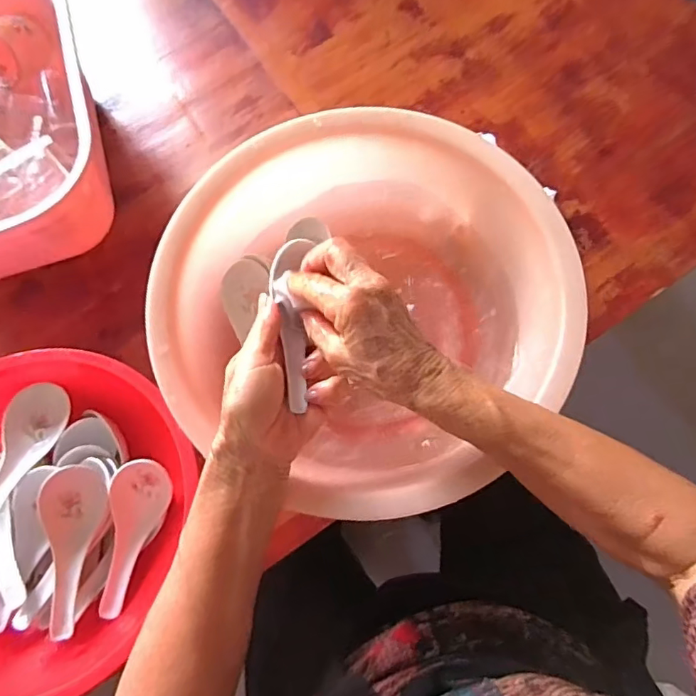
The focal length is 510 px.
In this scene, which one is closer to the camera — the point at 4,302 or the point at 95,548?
the point at 95,548

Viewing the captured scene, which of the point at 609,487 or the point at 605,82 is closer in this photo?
the point at 609,487

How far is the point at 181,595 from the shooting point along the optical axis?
1.004 feet

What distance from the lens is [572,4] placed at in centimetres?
58.8

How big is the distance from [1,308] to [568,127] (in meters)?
0.612

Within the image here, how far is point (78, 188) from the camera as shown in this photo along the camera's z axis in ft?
1.520

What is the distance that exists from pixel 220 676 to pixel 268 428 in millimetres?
144

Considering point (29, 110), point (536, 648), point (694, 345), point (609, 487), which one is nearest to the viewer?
point (609, 487)

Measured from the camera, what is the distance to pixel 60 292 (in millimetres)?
523

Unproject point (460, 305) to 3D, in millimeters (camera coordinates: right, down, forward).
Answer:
(108, -40, 486)

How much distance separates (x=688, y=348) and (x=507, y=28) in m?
1.300

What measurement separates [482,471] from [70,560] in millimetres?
319

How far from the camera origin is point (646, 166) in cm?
52.4

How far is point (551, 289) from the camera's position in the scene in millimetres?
397

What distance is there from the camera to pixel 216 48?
1.999 feet

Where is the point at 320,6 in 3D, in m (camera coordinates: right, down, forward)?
(-0.033, -0.414, 0.620)

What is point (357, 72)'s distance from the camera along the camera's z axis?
1.926 feet

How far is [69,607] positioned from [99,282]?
0.295 metres

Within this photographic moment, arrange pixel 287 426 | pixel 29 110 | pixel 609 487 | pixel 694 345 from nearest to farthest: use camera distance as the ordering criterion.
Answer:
pixel 609 487, pixel 287 426, pixel 29 110, pixel 694 345

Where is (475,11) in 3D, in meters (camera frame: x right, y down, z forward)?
(0.153, -0.402, 0.604)

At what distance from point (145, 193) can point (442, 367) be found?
0.407m

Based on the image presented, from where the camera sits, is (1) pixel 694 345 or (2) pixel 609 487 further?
(1) pixel 694 345

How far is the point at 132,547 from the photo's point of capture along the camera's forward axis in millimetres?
424
